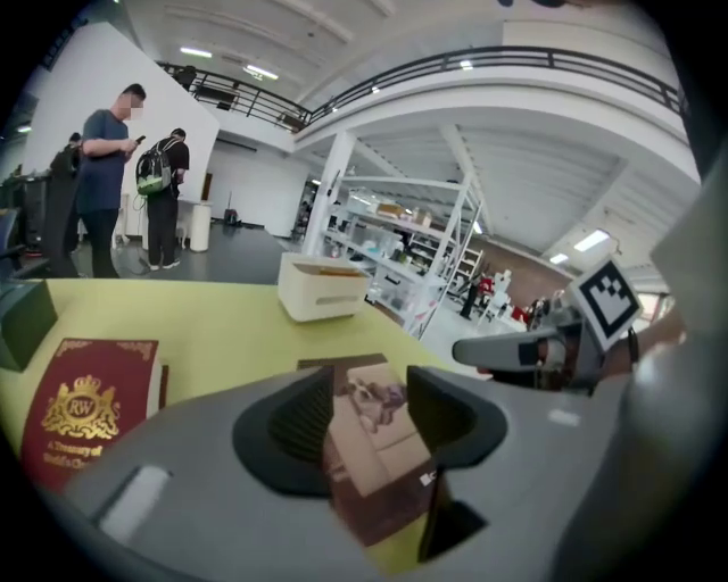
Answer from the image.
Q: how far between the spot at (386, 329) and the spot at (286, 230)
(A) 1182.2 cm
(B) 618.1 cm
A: B
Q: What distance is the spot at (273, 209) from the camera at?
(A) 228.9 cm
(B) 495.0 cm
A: B
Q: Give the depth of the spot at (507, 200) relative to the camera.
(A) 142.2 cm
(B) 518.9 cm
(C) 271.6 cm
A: C
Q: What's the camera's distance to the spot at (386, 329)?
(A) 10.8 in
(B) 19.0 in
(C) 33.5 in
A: B
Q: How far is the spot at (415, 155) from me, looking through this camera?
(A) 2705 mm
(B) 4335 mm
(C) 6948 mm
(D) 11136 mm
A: A
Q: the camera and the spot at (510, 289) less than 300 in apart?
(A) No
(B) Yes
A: B
